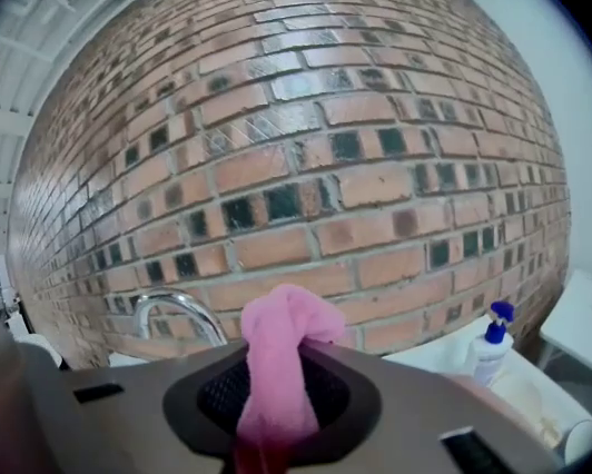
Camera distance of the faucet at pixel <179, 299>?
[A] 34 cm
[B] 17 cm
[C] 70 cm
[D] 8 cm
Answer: [B]
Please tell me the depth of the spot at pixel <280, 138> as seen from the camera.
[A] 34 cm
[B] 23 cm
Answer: [B]
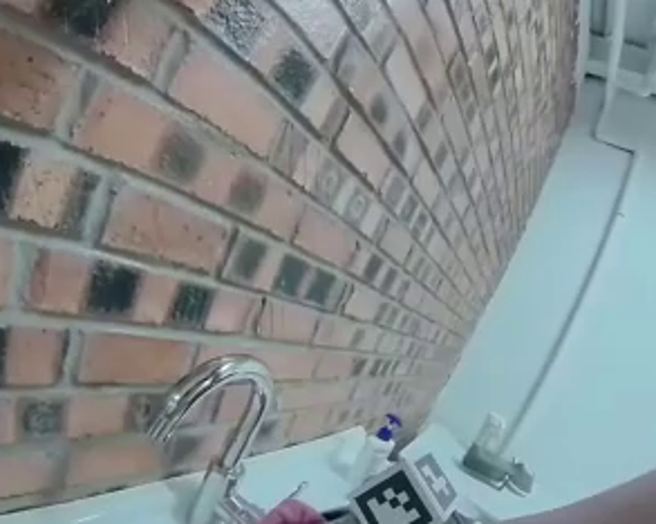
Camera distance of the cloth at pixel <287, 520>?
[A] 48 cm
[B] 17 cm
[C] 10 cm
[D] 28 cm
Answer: [D]
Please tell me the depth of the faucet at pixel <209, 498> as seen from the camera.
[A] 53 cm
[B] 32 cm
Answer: [B]
